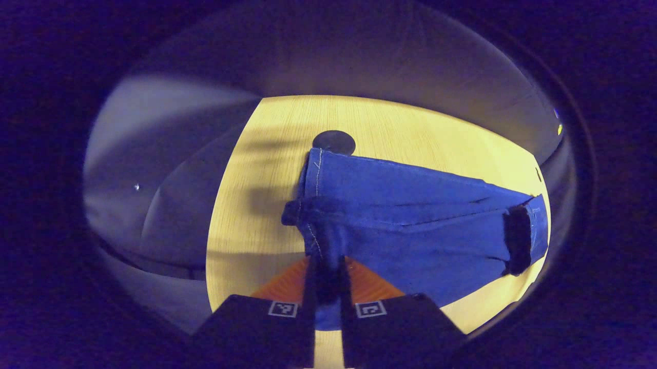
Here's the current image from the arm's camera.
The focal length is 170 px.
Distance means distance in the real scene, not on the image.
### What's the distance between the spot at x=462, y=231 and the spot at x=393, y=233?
102 mm

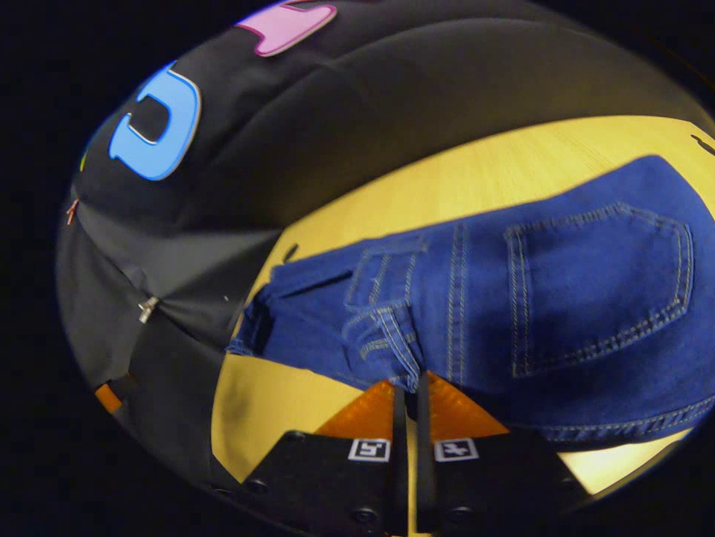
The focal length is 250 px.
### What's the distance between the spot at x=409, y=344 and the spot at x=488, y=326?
54 mm

